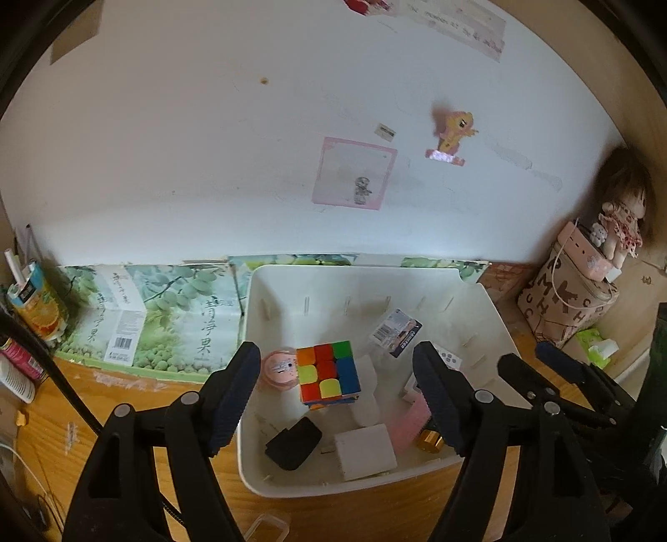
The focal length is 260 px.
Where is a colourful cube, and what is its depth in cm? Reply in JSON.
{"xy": [327, 369], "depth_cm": 22.9}
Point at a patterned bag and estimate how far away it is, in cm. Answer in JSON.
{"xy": [552, 320], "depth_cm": 34.0}
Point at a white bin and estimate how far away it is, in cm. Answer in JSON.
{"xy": [297, 305], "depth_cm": 34.8}
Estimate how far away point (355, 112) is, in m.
0.190
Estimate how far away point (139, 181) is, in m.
0.191
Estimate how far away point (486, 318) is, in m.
0.310
